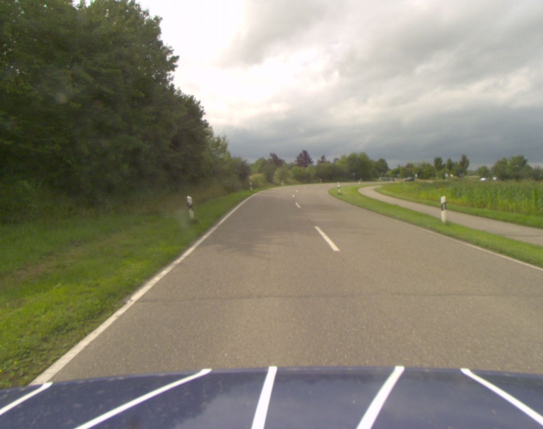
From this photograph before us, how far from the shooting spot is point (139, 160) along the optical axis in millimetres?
17502

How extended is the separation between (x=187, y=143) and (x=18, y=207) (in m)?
11.4

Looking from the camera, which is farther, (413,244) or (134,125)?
(134,125)

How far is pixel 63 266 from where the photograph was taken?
24.8 ft

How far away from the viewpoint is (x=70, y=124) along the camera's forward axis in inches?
561

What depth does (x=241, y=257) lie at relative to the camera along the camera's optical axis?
8000 mm

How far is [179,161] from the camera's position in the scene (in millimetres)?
23703

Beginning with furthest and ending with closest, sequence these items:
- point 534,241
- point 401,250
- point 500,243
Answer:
point 534,241 → point 500,243 → point 401,250

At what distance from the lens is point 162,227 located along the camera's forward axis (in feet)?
43.6

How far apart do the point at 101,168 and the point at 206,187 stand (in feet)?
51.9

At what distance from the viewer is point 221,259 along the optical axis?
25.9 feet

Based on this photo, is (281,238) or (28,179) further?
(28,179)

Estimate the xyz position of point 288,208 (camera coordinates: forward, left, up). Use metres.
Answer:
(20.45, -0.92, 0.38)

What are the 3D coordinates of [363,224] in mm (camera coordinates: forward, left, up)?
(13910, -3372, -326)

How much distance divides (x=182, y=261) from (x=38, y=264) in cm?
274

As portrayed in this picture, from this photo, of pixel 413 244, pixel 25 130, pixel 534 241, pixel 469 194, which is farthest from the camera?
pixel 469 194

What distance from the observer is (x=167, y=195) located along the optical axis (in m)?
22.9

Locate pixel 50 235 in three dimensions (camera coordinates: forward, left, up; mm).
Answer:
(10673, 6211, -554)

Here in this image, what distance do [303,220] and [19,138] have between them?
10.8 meters

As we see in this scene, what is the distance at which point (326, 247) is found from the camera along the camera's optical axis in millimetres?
9187

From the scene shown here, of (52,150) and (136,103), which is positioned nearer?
(52,150)

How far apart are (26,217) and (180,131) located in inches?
441

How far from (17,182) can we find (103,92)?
457cm
